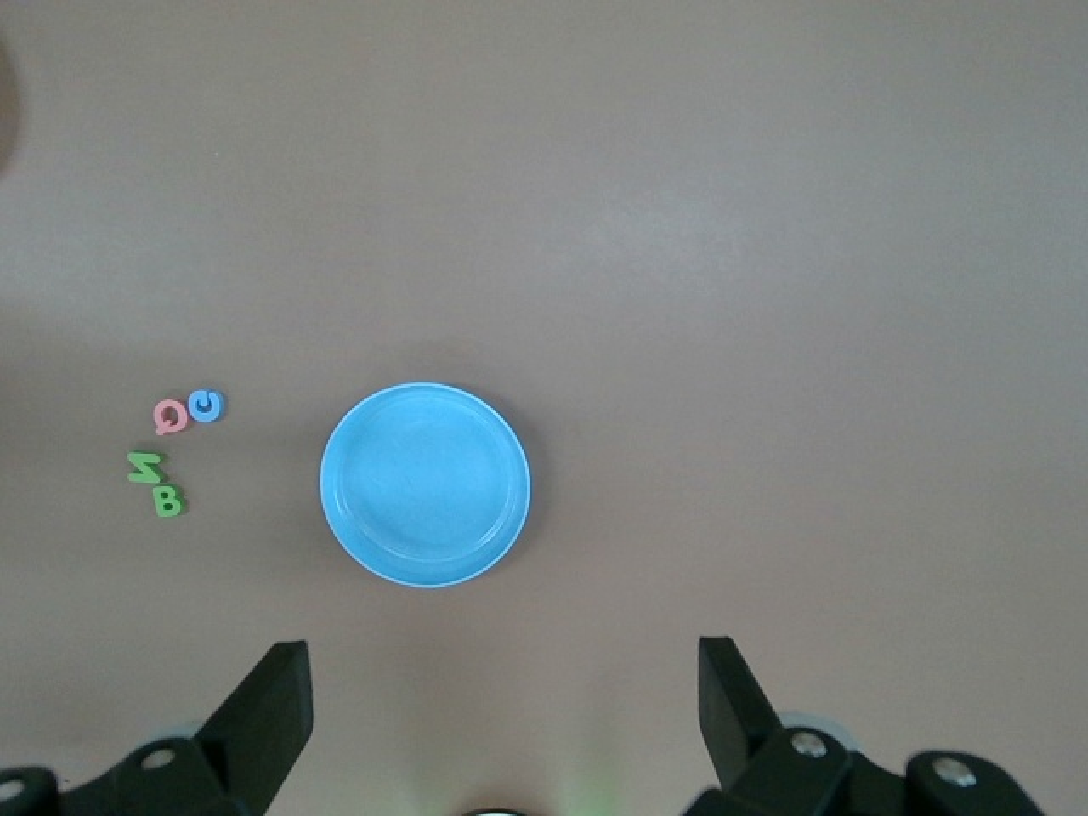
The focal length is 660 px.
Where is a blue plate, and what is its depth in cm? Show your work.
Pixel: (425, 468)
Edges: (320, 485), (529, 485)
Apparent span = 529 − 320 = 209 px
True span ≈ 19.7 cm
Depth = focal length × true span / apparent span = 660 × 19.7 / 209 = 62.2 cm
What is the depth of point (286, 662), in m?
0.140
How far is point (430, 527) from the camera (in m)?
0.646
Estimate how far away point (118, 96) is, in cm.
59.7
